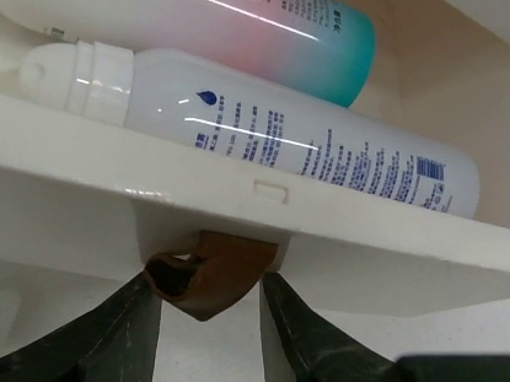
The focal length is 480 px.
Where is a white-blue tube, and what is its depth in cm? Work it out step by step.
Pixel: (309, 150)
Opposite edges: (30, 54), (478, 185)
Apparent span = √((478 − 30)² + (185 − 54)²) = 467 px
Actual span ≈ 14.8 cm
Depth = focal length × actual span ÷ apparent span = 480 × 14.8 ÷ 467 = 15.2 cm
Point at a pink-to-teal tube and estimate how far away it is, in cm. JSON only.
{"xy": [211, 3], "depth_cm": 14.6}
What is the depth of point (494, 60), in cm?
20.5
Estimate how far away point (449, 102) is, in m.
0.222
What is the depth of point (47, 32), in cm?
14.7
